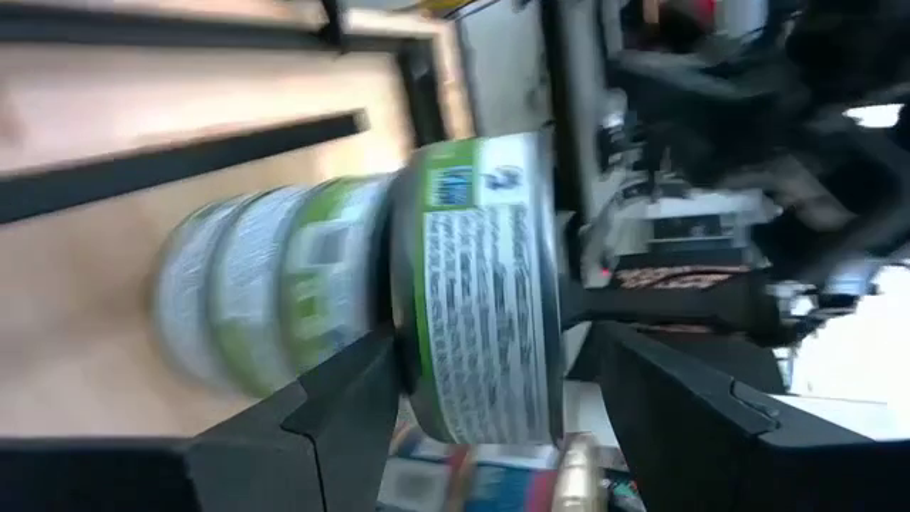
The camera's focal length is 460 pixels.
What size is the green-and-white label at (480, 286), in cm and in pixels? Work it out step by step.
Actual span ≈ 7.3 cm
Endpoints: (479, 140), (483, 443)
Span in pixels = √((483 − 479)² + (443 − 140)²) = 303 px
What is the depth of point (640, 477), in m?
0.09
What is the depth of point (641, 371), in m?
0.08
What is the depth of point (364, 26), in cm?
49.6
